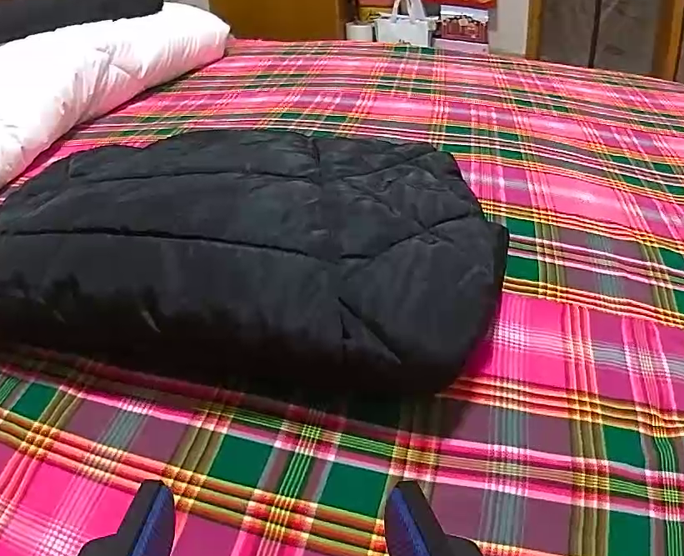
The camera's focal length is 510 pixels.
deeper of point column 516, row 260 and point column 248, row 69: Point column 248, row 69
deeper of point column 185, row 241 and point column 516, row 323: Point column 516, row 323
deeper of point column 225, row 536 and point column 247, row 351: Point column 247, row 351
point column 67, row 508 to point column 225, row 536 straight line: 4.5 inches
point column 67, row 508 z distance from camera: 11.2 inches
